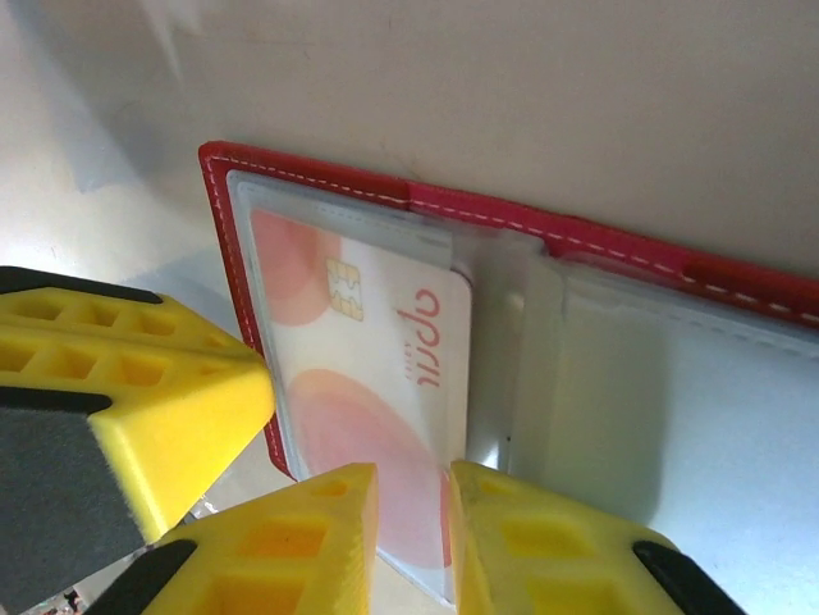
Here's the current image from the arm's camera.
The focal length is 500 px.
### to point at the red card holder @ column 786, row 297 how must the gripper move in left right and up down
Use cm. Answer in a sentence.
Before approaching the red card holder, the arm must first move 3.8 centimeters right and 5.0 centimeters up.

